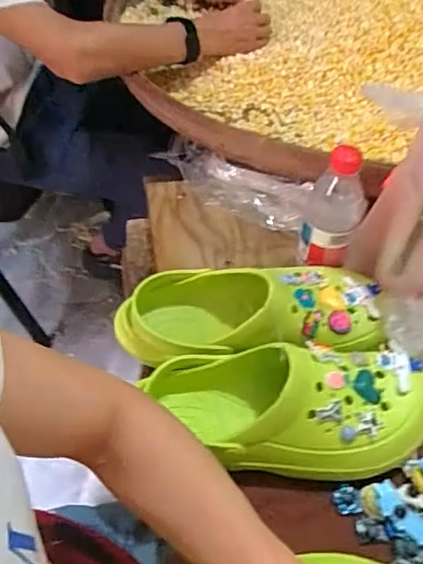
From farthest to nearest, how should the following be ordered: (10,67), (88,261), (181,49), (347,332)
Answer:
(88,261) → (10,67) → (181,49) → (347,332)

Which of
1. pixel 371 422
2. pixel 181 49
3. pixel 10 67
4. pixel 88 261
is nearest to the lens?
pixel 371 422

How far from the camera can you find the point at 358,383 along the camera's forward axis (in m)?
0.507

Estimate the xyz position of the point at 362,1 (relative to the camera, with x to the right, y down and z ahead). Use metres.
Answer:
(0.291, -0.540, 1.006)

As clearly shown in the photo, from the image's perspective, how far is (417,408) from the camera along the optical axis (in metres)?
0.511

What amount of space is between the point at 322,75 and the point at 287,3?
1.007 ft

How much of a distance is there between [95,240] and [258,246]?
0.966 metres

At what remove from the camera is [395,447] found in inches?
19.53

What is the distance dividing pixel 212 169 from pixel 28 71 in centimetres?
60.4

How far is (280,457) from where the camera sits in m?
0.486

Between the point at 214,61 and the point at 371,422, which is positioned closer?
the point at 371,422

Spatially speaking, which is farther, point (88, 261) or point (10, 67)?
point (88, 261)

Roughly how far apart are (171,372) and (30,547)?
26.5 centimetres

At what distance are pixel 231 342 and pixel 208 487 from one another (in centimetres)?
19.2

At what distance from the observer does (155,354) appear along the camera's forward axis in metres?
0.555

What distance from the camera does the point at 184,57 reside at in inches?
36.32

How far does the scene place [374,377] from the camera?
1.703ft

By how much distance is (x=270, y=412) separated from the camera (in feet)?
1.554

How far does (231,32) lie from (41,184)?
0.518 metres

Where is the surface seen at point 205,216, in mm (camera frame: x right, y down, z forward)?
(-9, -91, 736)

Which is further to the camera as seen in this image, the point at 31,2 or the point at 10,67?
the point at 10,67

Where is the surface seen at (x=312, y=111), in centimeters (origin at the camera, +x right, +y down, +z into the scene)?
(16.6, -27.9, 86.8)

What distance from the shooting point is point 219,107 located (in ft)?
2.917
